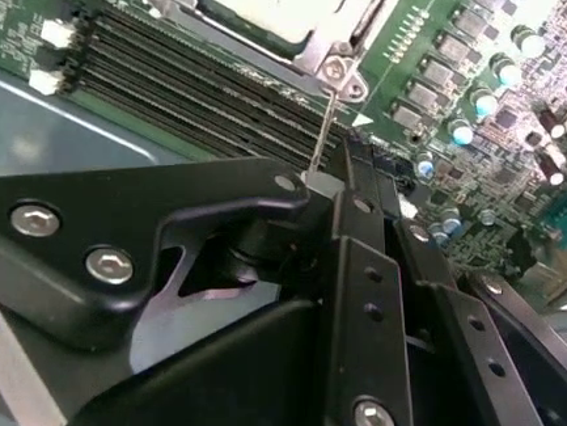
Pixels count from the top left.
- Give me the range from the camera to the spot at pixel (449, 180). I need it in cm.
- About 22.1cm from the camera.
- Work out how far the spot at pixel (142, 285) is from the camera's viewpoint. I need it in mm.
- It's roughly 73mm from the lens.
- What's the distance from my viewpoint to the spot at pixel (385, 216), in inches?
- Looks like 4.9in.
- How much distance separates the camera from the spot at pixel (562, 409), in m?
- Roughly 0.091m.
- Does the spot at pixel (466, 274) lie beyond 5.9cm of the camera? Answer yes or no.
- yes
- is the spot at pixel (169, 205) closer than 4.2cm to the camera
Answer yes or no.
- no
